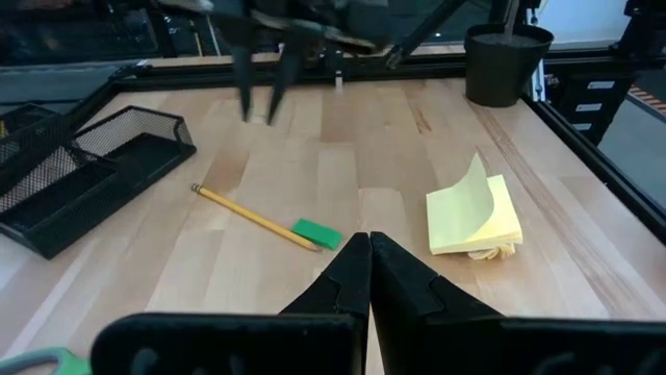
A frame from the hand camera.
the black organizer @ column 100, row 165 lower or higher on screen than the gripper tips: Higher.
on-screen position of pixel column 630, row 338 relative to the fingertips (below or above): Below.
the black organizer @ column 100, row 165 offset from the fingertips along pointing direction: 0.27 m.
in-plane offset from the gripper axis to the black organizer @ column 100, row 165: Left: 0.28 m / down: 0.05 m.
